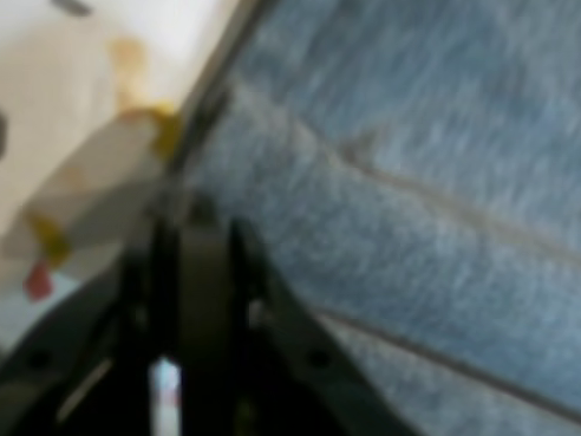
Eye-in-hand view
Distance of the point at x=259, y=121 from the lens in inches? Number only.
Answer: 5.6
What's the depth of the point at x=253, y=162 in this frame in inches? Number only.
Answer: 5.5
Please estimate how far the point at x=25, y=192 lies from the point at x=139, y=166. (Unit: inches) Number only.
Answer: 1.0
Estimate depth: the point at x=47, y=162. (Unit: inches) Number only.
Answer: 5.0
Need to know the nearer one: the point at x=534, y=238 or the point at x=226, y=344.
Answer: point at x=226, y=344
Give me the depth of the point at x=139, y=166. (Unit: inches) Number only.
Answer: 5.4
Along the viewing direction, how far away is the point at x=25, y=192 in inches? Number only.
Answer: 4.9
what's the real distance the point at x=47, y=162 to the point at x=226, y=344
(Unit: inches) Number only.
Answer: 2.3
